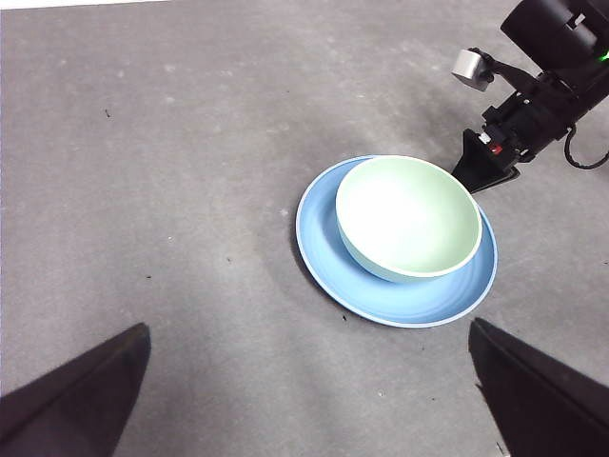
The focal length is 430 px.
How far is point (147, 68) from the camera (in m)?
0.59
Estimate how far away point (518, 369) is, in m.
0.10
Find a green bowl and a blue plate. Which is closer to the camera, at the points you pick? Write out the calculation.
Green bowl: pixel (409, 219), depth ≈ 45.1 cm
Blue plate: pixel (434, 302), depth ≈ 40.6 cm
Depths: 40.6 < 45.1
Answer: blue plate
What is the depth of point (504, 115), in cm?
43.0
